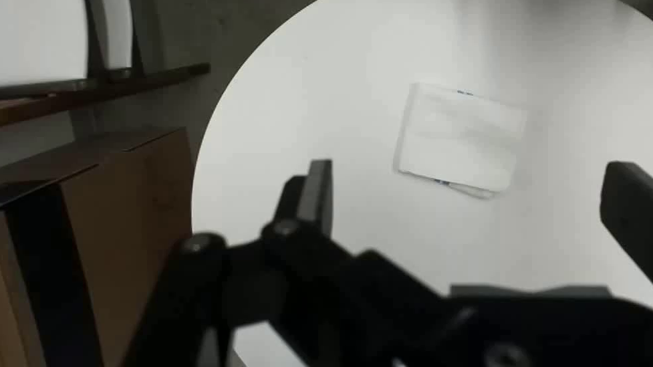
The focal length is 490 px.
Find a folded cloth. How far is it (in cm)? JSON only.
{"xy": [462, 140], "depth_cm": 74.0}
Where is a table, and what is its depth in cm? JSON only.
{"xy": [319, 86], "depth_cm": 77.0}
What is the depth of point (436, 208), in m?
0.775
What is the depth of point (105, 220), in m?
1.238
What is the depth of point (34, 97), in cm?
113.4
